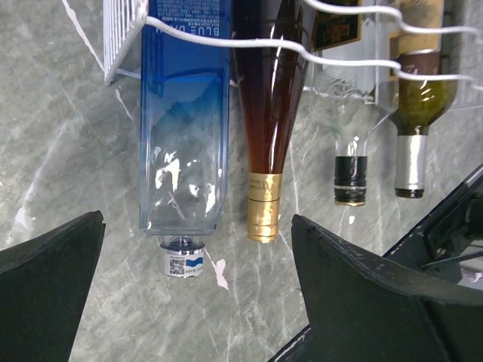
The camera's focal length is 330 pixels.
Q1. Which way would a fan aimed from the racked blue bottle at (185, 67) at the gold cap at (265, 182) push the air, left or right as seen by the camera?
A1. right

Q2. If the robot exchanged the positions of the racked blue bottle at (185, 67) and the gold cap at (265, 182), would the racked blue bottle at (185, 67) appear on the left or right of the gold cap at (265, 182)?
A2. right

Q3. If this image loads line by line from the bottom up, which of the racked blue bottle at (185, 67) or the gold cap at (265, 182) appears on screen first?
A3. the gold cap

